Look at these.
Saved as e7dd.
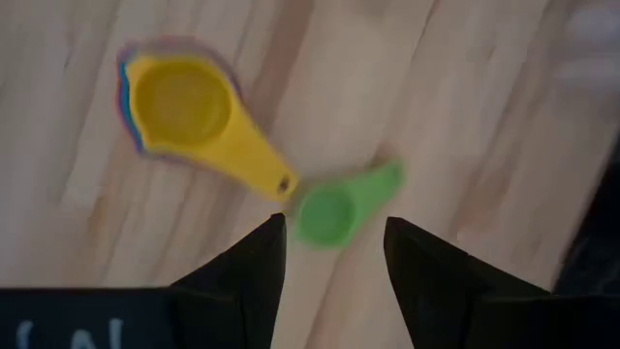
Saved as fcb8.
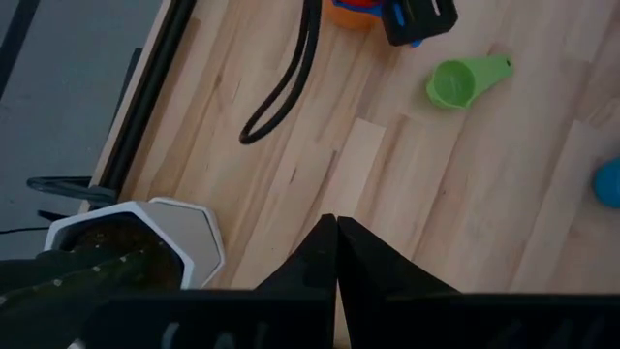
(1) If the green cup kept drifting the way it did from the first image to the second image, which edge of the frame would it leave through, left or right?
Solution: Right
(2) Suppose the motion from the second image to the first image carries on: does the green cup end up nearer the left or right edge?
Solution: Left
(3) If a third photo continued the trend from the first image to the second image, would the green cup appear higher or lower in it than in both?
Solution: Higher
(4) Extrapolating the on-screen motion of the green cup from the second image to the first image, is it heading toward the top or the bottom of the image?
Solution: The bottom
